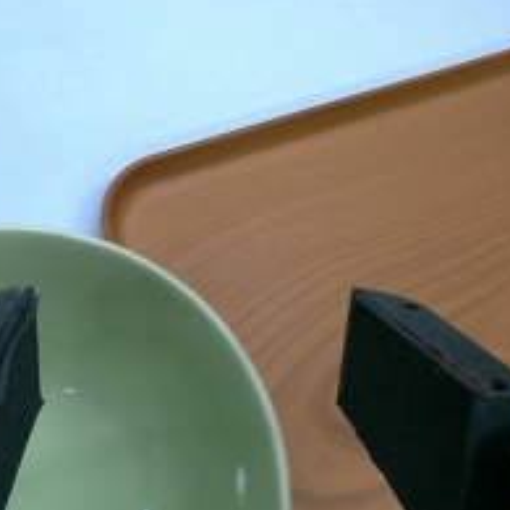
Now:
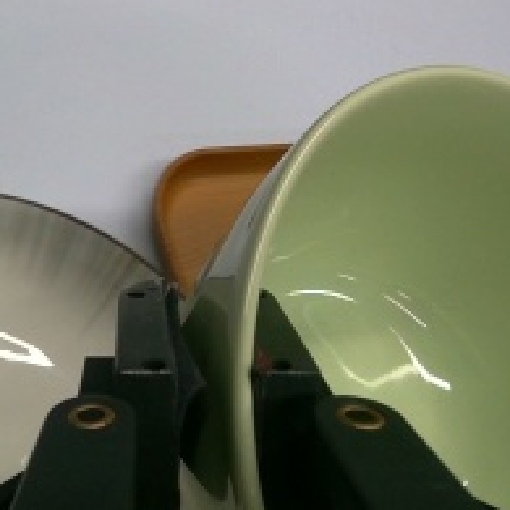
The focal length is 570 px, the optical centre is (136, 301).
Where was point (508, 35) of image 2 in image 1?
out of view
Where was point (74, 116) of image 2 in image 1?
[18, 157]
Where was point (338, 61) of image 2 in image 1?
[285, 35]
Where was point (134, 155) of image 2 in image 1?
[82, 180]
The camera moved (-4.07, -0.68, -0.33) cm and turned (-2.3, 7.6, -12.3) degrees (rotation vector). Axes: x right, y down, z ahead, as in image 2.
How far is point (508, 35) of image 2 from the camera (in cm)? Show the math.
Match in image 1: out of view, so can't triangulate
Depth ≈ 37.4 cm
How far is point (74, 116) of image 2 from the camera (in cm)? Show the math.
Match in image 1: (18, 157)
Lens distortion: small
Without the rotation = (18, 157) rotated by (2.3, -7.6, 12.3) degrees = (-27, 96)
Shift in x = -27 - 74 = -101 px
Pixels from centre = -27 - 136 = -163 px
Depth = (focal length * move right - pixels from centre * move ahead) / shift = (570 * (-4.07) - (-163) * (-0.33)) / (-101) = (-2319.9 - 53.79) / (-101) = -2373.69 / (-101) = 23.5 cm
